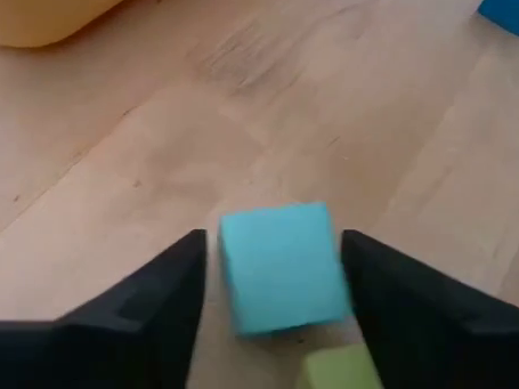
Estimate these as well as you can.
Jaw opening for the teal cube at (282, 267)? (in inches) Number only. 1.1
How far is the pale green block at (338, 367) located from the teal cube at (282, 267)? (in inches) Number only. 1.1
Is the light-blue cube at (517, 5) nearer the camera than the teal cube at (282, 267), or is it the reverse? teal cube
